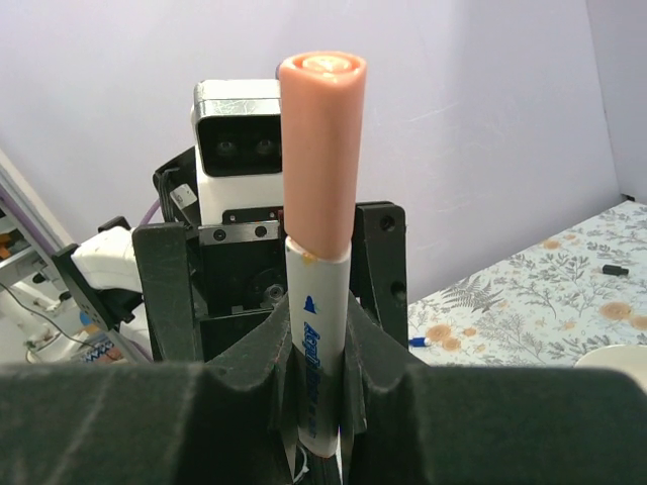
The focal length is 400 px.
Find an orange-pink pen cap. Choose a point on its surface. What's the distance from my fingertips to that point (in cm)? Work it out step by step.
Where the fingertips would meet: at (320, 298), depth: about 14.9 cm
Orange-pink pen cap: at (321, 83), depth: about 6.2 cm
Ahead = object depth - fingertip depth = 6.2 - 14.9 = -8.7 cm
Right of the fingertips: about 0.1 cm
Down from the fingertips: about -4.5 cm
Distance = sqrt(ahead^2 + right^2 + down^2) = sqrt((-8.7)^2 + 0.1^2 + (-4.5)^2) = 9.8 cm
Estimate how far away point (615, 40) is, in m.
0.682
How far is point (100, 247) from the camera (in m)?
0.426
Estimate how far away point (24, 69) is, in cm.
62.1
